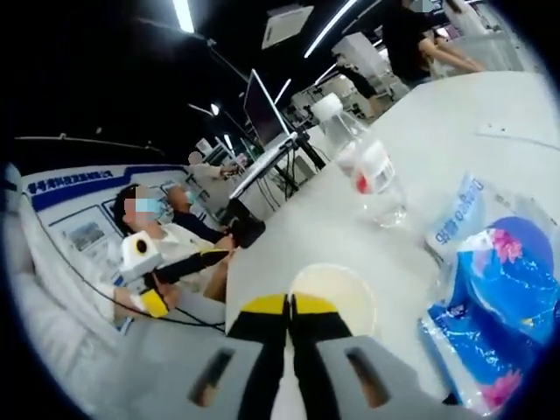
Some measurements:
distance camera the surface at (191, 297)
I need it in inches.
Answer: 13.0
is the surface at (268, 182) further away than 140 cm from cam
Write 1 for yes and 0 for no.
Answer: 1
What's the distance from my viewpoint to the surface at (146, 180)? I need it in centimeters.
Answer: 265.7
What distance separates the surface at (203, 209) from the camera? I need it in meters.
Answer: 4.190
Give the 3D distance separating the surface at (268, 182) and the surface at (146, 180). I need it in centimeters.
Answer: 259.5
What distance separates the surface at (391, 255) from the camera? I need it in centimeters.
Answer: 18.6
